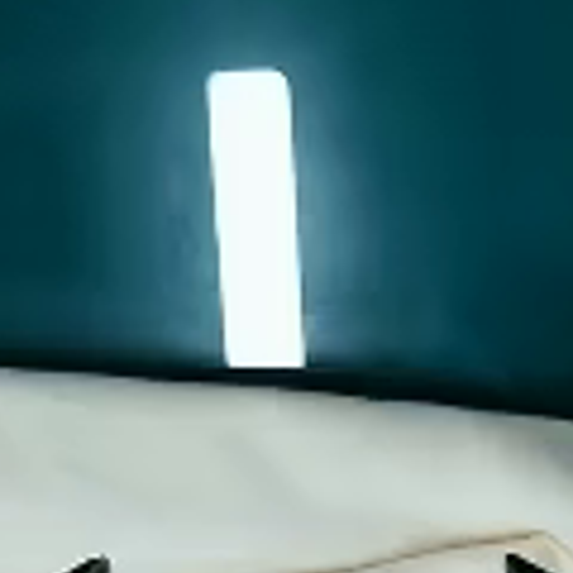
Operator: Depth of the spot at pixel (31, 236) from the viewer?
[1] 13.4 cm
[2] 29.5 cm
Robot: 2
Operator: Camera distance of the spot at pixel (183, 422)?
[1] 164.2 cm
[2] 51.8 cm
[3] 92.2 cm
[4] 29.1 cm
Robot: 4
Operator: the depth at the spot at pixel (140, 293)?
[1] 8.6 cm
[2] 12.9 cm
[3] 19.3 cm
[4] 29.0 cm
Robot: 4
